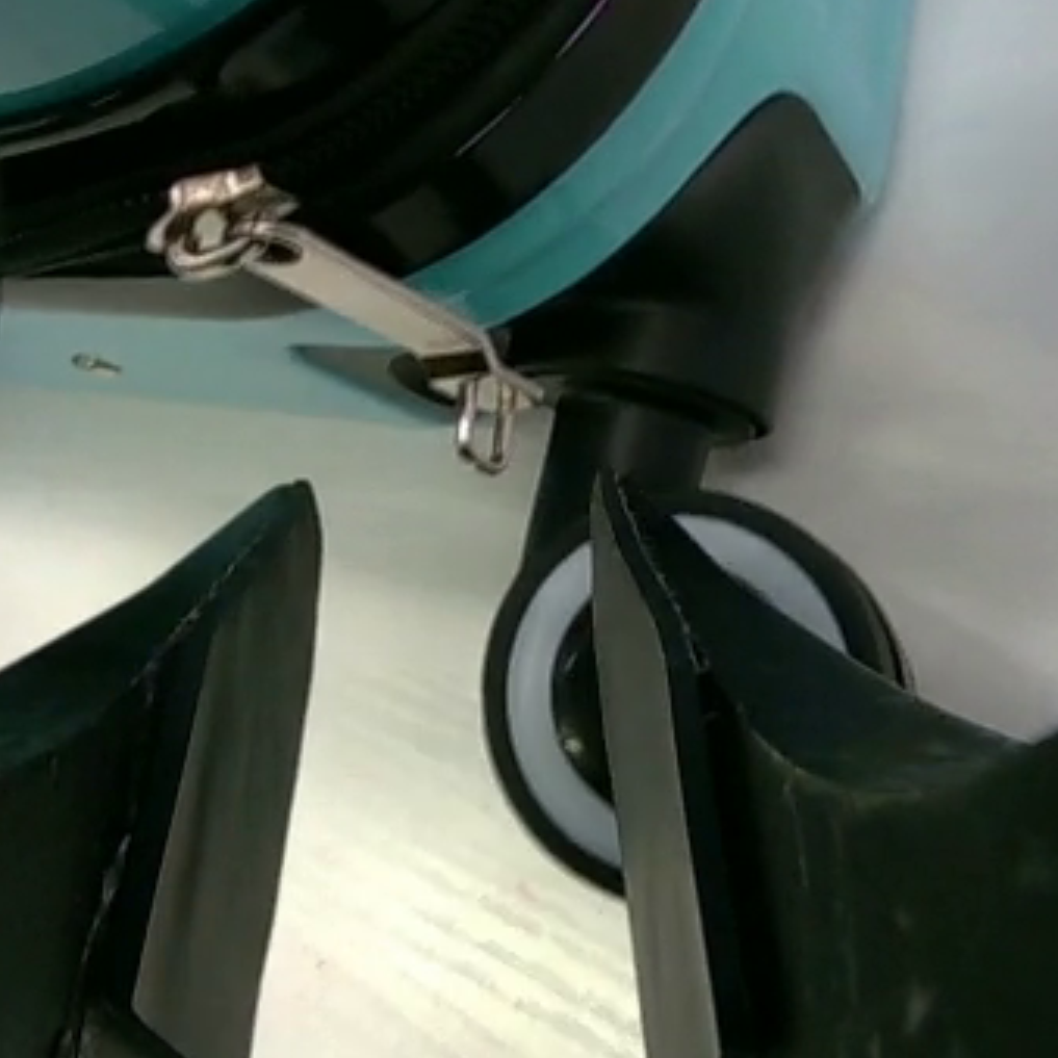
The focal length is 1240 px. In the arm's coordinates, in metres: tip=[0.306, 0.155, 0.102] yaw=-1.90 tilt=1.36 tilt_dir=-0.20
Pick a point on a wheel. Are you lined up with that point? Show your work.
Wheel: at (541, 691)
Going straight down, the gripper lands at: (710, 632)
Offset right in the picture ≈ -0.007 m
Offset up in the picture ≈ -0.015 m
Picture right, in the arm's axes = (cos(yaw), sin(yaw)) = (cos(-1.90), sin(-1.90)) = (-0.323, -0.946)
Picture up, in the arm's axes = (-sin(yaw), cos(yaw)) = (0.946, -0.323)
Move = offset right * picture right + offset up * picture up = -0.007 * (-0.323, -0.946) + (-0.015) * (0.946, -0.323) = (-0.012, 0.011) m
Target = tip + move = (0.306, 0.155) + (-0.012, 0.011) = (0.294, 0.166) m
Distance to move = sqrt((-0.012)^2 + 0.011^2) = 0.016 m
Lined up (within 0.02 m)? 0.016 < 0.02, so yes
